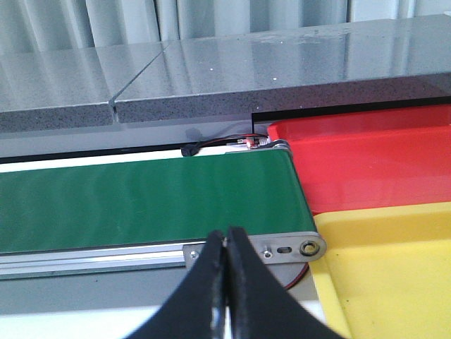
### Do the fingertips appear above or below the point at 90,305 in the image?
above

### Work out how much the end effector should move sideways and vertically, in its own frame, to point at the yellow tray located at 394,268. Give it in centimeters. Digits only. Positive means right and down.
(15.4, 13.6)

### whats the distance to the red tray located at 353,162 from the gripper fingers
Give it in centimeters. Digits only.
43.0

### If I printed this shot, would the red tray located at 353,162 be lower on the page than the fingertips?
no

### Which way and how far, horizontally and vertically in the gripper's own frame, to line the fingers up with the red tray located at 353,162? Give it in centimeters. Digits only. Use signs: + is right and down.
(18.2, 10.8)

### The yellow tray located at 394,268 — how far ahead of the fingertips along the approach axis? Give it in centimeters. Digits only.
17.2

